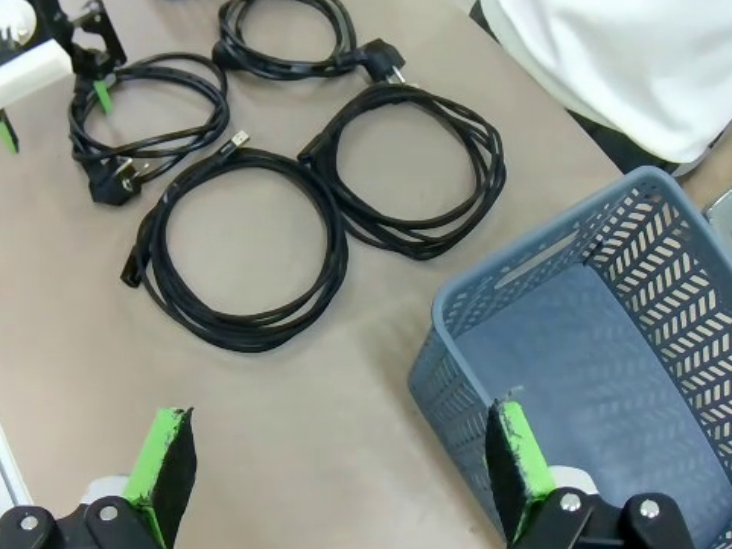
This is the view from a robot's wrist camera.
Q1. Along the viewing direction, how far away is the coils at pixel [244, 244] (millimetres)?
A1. 432

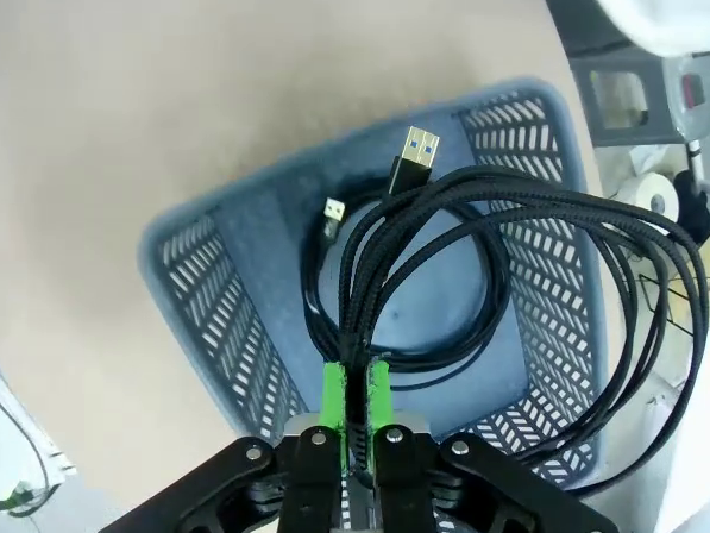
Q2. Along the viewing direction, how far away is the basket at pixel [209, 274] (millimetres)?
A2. 259

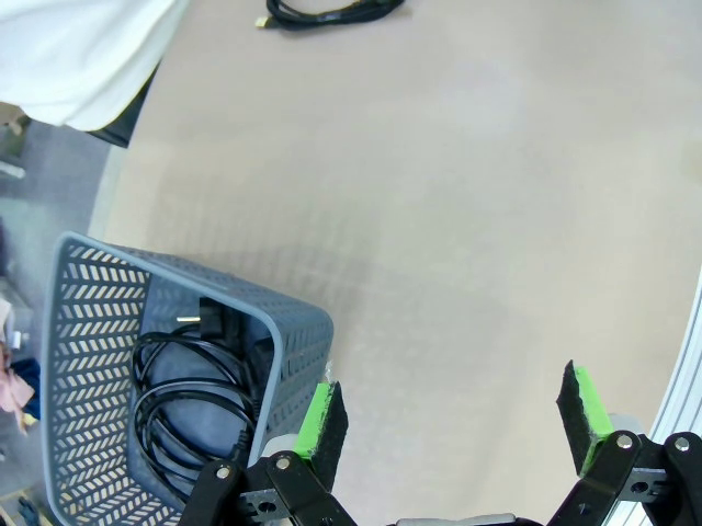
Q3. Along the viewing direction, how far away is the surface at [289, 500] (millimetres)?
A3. 79

